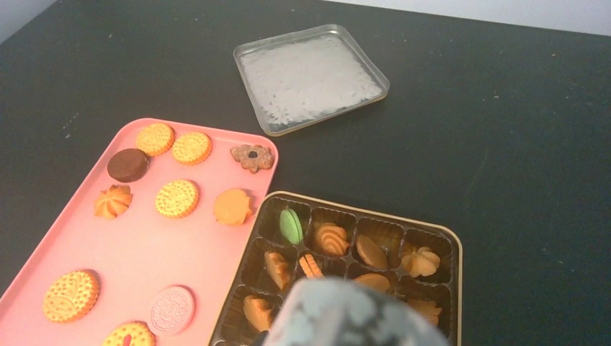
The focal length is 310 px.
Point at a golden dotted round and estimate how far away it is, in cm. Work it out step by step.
Position in the image: (192, 149)
Opposite edges: (172, 148), (211, 148)
Apparent span = 211 - 172 = 39 px
Real span ≈ 4.9 cm
Depth = focal length · real span / apparent span = 310 · 4.9 / 39 = 38.9 cm
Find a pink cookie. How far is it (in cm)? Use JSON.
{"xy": [172, 310], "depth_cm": 29.0}
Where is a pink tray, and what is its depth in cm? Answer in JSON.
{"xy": [149, 251], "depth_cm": 32.7}
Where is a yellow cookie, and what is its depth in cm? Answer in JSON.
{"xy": [70, 297], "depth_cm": 29.6}
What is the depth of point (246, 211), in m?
0.33
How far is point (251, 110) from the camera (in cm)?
43.0
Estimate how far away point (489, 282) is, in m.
0.29
